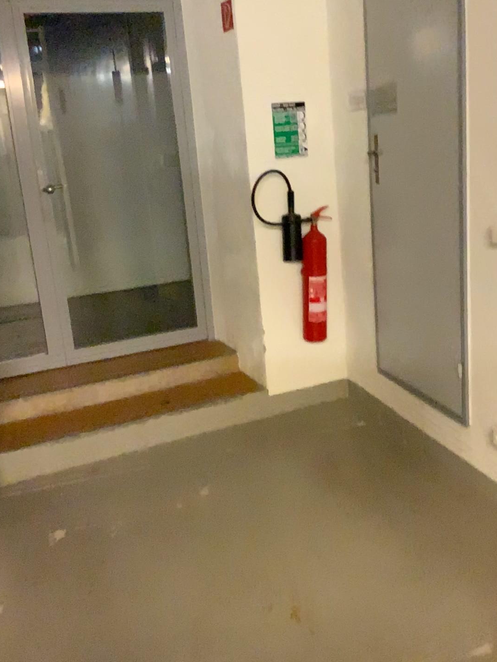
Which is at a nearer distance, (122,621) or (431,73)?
(122,621)

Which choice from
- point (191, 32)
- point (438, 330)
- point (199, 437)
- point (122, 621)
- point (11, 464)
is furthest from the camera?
point (191, 32)

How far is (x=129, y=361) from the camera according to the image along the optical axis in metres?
4.51

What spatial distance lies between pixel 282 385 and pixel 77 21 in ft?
7.62

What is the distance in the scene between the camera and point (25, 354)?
4.61 metres

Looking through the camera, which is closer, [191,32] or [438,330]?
[438,330]

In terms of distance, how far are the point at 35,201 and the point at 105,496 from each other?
174 centimetres

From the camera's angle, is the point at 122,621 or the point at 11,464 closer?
the point at 122,621

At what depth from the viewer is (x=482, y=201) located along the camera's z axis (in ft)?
8.97

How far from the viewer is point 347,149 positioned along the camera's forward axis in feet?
12.8

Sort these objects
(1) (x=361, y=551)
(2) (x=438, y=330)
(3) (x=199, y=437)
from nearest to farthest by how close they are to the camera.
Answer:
(1) (x=361, y=551)
(2) (x=438, y=330)
(3) (x=199, y=437)

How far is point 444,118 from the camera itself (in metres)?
2.89

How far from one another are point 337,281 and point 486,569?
6.38 feet

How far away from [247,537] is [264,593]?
1.28 feet

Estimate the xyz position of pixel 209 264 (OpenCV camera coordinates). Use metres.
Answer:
(-0.24, -0.41, 4.55)

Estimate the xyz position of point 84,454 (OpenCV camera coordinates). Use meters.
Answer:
(-0.82, 0.62, 3.74)

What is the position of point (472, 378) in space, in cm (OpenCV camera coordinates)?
(91, 19, 298)

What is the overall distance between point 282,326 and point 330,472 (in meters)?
0.94

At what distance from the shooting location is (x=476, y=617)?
240 centimetres

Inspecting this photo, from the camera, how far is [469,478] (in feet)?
10.7

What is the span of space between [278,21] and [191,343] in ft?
6.53

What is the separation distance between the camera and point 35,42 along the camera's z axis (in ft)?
13.3

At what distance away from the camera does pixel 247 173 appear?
12.7 feet
